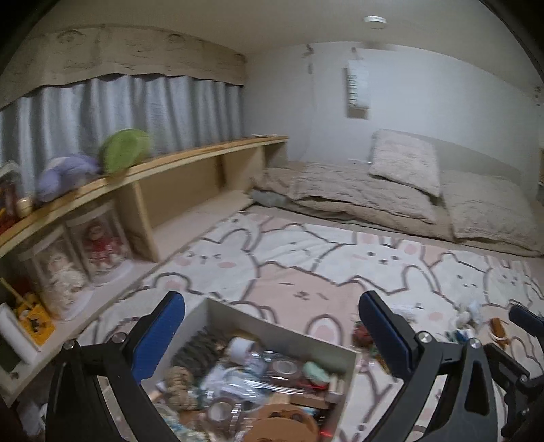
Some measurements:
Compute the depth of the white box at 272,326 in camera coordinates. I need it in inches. 11.4 inches
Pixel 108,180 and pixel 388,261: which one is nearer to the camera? pixel 108,180
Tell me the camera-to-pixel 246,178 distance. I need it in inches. 42.7 inches
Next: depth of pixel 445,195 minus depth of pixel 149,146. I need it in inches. 11.6 inches
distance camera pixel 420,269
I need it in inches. 20.7 inches
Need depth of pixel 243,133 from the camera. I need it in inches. 52.2 inches
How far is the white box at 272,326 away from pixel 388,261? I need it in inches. 18.7 inches
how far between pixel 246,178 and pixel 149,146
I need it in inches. 26.0 inches
